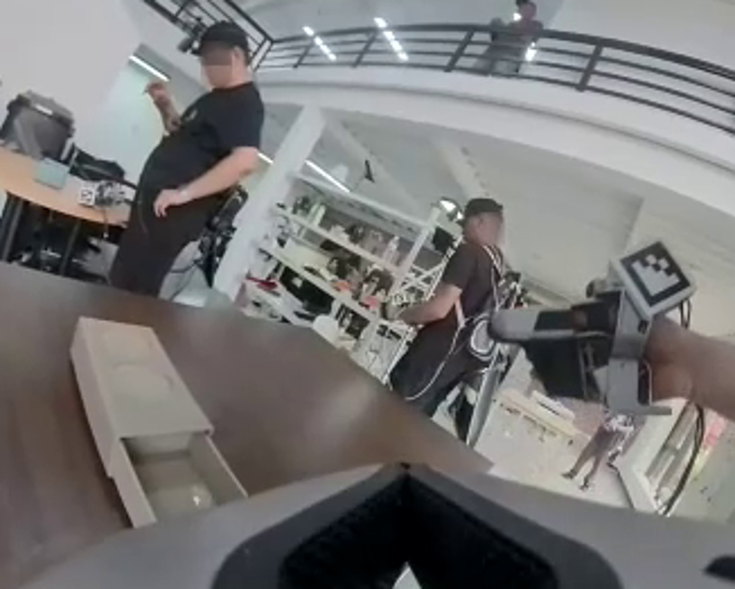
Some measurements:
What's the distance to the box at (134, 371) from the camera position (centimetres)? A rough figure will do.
40 centimetres or so.

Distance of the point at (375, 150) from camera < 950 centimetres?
Yes

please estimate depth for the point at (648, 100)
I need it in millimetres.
About 1820 millimetres.

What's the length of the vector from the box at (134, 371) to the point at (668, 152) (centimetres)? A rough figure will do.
Around 260 centimetres.

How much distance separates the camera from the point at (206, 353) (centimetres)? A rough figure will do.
Somewhere near 69 centimetres.

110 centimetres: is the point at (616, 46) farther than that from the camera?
Yes

